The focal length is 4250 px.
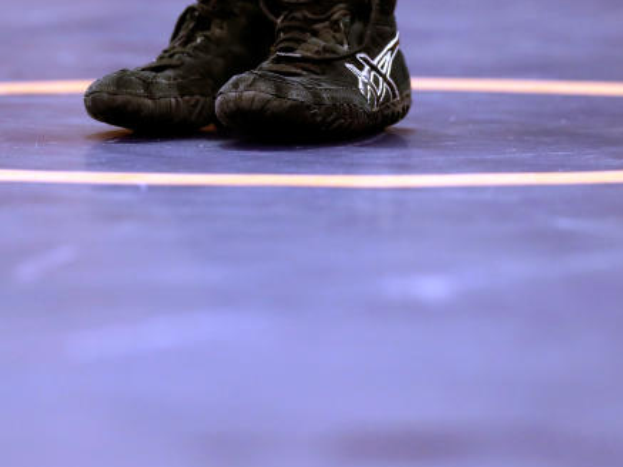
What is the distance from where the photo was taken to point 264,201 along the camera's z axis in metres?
5.56

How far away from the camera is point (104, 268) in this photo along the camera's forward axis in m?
4.62

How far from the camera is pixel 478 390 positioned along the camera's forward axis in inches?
142

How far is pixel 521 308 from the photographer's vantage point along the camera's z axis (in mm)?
4223

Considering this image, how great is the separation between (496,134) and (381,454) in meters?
3.90

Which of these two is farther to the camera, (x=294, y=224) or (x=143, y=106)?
(x=143, y=106)

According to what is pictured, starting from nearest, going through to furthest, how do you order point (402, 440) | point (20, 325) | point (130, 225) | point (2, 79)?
point (402, 440), point (20, 325), point (130, 225), point (2, 79)

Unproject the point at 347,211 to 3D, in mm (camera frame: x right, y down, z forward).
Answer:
(45, -28, 5412)

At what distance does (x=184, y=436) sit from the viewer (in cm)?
335

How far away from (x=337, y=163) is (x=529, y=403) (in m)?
2.88

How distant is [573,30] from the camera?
1152 cm

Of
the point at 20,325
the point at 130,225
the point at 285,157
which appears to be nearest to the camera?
the point at 20,325

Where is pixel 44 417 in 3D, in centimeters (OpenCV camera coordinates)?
(-22, 15, 345)

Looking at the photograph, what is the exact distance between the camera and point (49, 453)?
327cm

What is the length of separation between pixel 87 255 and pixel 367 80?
2.15m

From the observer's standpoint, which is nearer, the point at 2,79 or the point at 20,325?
the point at 20,325

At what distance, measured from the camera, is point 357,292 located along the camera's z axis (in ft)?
14.4

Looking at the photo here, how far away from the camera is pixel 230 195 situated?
5.66 metres

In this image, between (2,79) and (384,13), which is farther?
(2,79)

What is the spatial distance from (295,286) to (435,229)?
0.73 m

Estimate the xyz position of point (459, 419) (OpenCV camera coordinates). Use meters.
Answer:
(0.12, 0.15, 3.45)

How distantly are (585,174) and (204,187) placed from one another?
2.02 ft

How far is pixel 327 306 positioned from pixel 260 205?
1.26m
